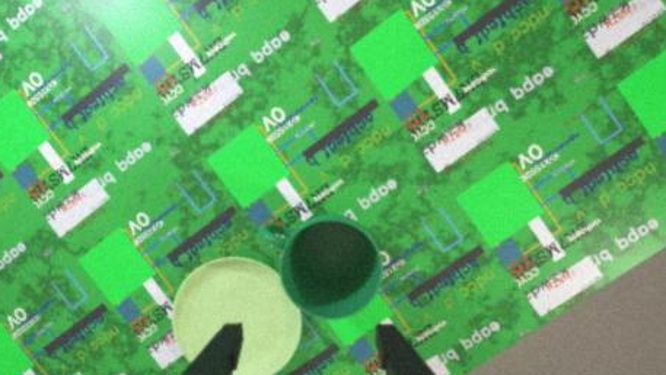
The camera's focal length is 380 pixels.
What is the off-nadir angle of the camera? 3°.
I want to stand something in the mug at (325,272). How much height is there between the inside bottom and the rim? 0.093 meters.
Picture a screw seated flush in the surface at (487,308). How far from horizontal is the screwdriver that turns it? 90°.
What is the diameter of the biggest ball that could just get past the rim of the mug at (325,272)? 0.086 meters.
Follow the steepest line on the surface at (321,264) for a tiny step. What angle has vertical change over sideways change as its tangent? 1°.
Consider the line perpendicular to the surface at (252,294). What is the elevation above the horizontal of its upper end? 90°.
